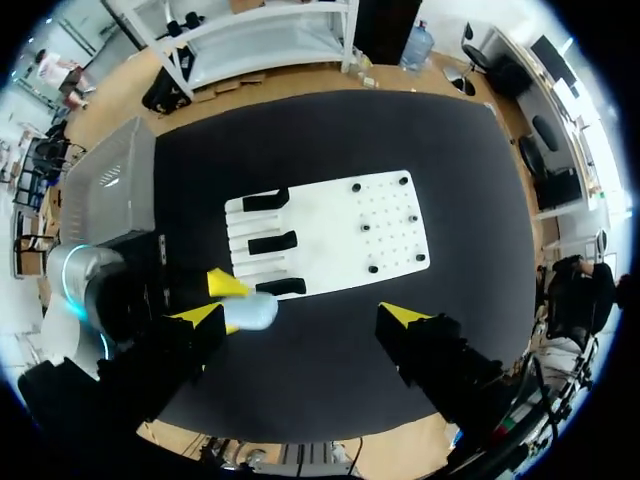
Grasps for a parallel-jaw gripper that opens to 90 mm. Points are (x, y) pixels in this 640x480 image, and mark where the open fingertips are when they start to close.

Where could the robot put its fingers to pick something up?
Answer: [[272, 230], [277, 259]]

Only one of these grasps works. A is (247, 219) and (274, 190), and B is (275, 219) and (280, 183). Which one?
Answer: B

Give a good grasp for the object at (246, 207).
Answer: [[266, 189], [270, 218]]

